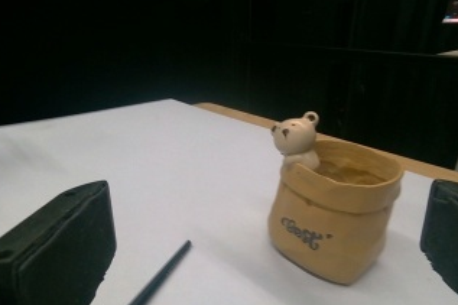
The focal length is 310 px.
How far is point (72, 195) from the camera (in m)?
0.076
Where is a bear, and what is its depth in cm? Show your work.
Position in the image: (295, 133)
Opposite edges: (275, 140), (314, 140)
Size in pixels = 314 - 275 = 39 px
True size ≈ 2.5 cm
Distance = focal length × true size / size in pixels = 310 × 2.5 / 39 = 19.9 cm
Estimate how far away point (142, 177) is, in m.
0.350
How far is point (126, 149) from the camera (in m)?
0.424
